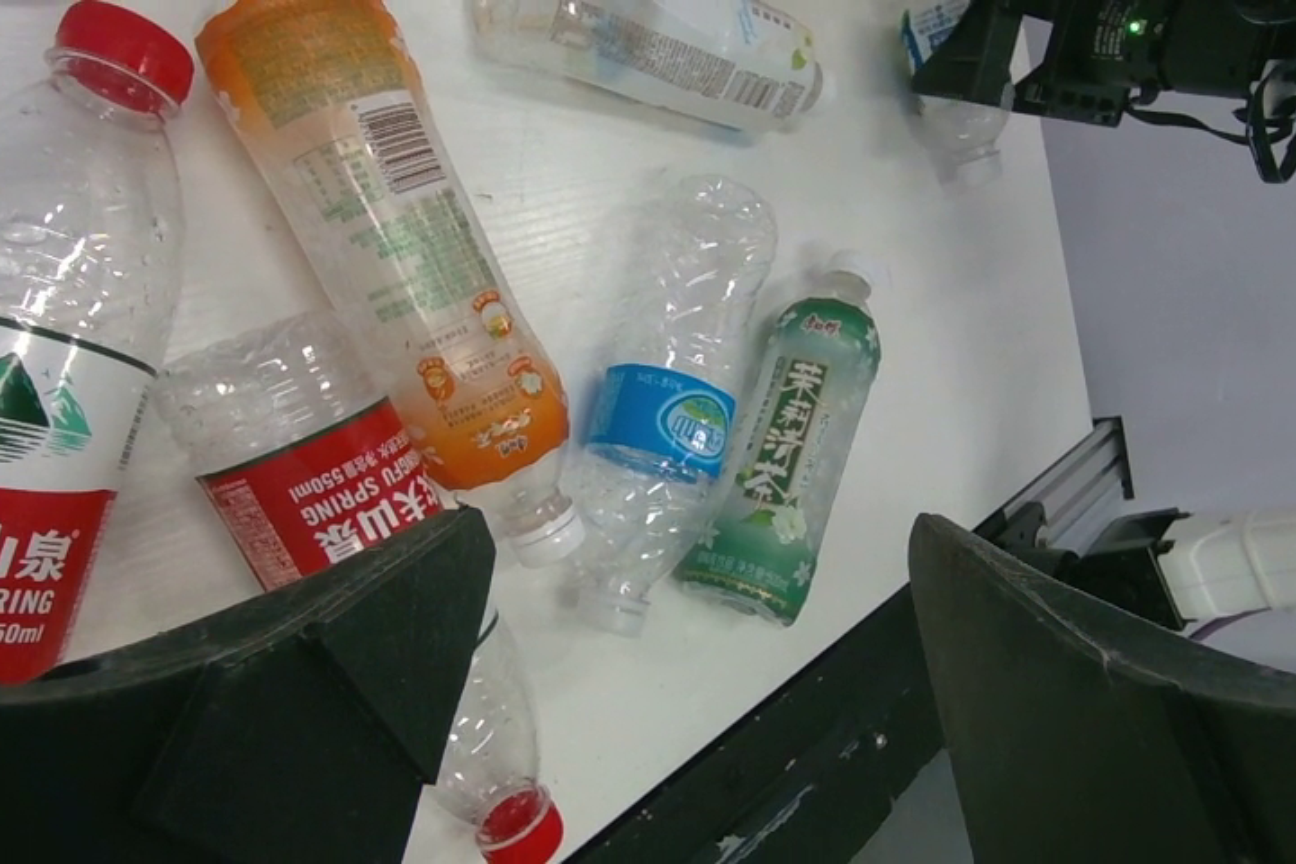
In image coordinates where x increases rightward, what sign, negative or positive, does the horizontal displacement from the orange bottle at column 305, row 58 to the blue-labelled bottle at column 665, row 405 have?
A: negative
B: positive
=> B: positive
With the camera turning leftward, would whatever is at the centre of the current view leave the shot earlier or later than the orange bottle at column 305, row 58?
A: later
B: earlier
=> B: earlier
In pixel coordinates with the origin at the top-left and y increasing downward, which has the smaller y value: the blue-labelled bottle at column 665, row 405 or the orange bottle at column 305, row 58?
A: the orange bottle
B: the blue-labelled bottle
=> A: the orange bottle
